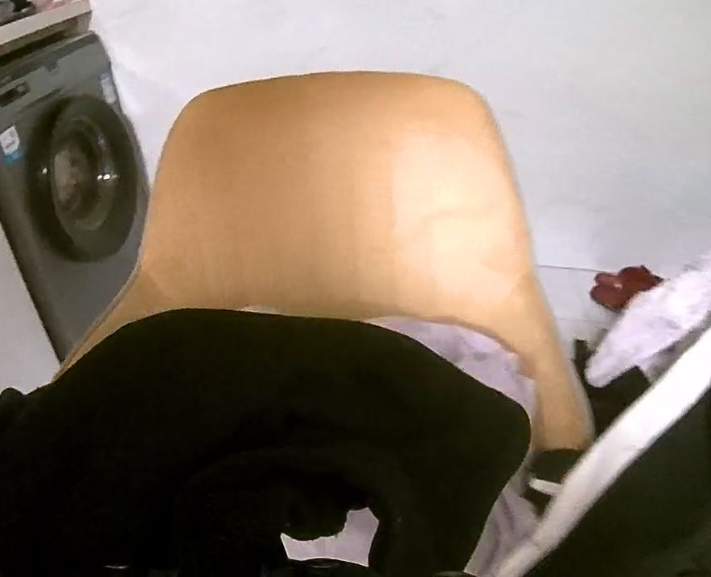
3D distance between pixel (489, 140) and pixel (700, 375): 32.5 cm
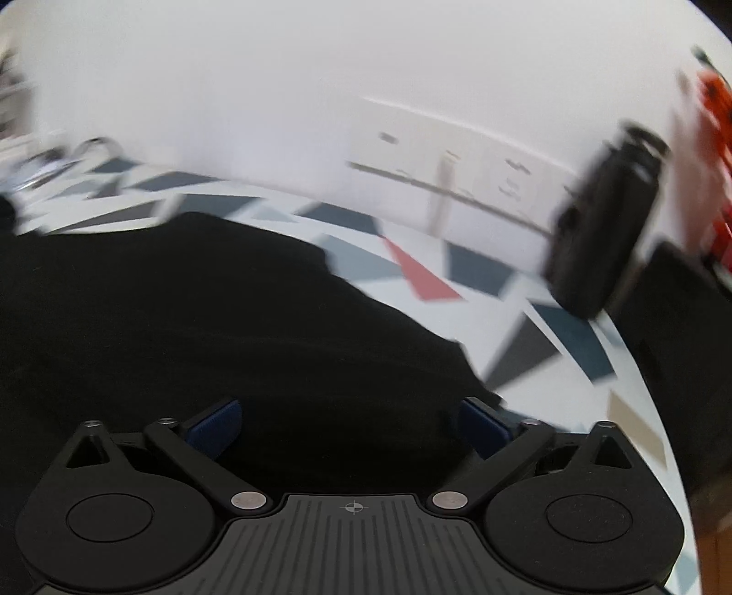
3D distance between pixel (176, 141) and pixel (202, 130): 5.4 cm
